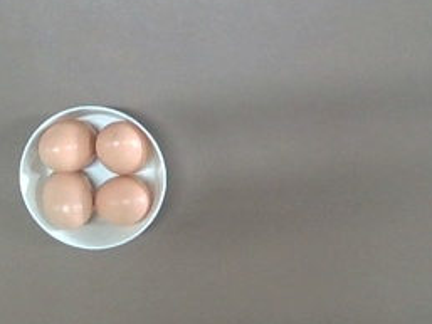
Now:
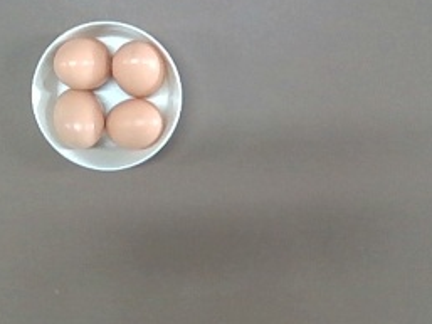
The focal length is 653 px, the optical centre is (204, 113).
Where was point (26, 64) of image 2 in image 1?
[12, 147]
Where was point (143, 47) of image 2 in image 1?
[125, 129]
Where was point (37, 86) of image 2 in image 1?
[24, 171]
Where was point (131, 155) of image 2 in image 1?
[122, 231]
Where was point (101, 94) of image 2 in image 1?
[89, 171]
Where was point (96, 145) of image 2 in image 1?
[86, 223]
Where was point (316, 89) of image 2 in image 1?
[300, 151]
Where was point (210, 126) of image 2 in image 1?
[198, 194]
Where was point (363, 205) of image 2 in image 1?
[355, 260]
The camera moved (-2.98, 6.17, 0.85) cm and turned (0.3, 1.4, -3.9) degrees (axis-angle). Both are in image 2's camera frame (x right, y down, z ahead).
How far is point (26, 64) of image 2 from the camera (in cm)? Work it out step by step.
In image 1: (12, 147)
Lens distortion: small
Without the rotation = (12, 147) rotated by (-0.3, -1.4, 3.9) degrees = (-8, 137)
Disparity in y = 137 − 64 = 73 px
Pixels from centre = 137 − 113 = 24 px
Depth = (focal length × move down − pixels from centre × move ahead) ÷ disparity = (653 × 6.17 − 24 × 0.85) ÷ 73 = (4029.01 − 20.4) ÷ 73 = 4008.61 ÷ 73 = 54.9 cm
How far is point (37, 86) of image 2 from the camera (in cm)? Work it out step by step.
In image 1: (24, 171)
Lens distortion: small
Without the rotation = (24, 171) rotated by (-0.3, -1.4, 3.9) degrees = (3, 162)
Disparity in y = 162 − 86 = 76 px
Pixels from centre = 162 − 113 = 49 px
Depth = (focal length × move down − pixels from centre × move ahead) ÷ disparity = (653 × 6.17 − 49 × 0.85) ÷ 76 = (4029.01 − 41.65) ÷ 76 = 3987.36 ÷ 76 = 52.5 cm
